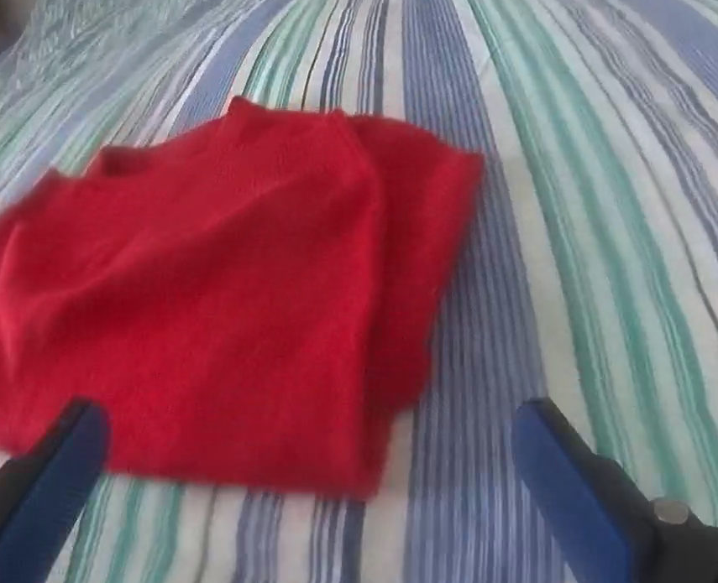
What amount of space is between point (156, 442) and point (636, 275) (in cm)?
21.6

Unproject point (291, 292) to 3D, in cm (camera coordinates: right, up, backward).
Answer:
(-3.1, 0.0, -23.6)

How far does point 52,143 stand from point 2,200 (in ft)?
0.32

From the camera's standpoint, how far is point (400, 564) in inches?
6.06

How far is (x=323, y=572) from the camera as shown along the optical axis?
0.520 ft

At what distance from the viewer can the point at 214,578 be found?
16.3cm

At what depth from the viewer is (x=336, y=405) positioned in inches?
7.48

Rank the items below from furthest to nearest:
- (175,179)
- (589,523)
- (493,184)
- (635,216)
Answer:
1. (175,179)
2. (493,184)
3. (635,216)
4. (589,523)

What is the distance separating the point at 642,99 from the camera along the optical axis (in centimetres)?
26.2

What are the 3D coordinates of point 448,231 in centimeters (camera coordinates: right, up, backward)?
(4.1, 2.7, -23.5)

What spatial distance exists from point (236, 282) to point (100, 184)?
0.20 m

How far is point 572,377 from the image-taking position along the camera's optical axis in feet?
0.61

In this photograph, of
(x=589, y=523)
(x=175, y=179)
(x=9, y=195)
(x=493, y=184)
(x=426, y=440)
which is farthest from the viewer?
(x=9, y=195)

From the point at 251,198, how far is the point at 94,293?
0.10 meters

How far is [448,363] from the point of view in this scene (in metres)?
0.20

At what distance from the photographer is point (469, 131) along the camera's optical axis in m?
0.29

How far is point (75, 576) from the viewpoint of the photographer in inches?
6.61

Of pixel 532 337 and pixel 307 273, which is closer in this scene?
pixel 532 337

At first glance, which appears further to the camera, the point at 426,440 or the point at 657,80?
the point at 657,80

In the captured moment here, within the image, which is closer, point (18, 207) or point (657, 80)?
point (657, 80)

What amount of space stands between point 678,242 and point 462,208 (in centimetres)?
10.6

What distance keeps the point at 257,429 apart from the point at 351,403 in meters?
0.04

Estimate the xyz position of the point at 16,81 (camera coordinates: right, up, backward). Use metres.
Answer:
(-0.713, 0.435, -0.841)
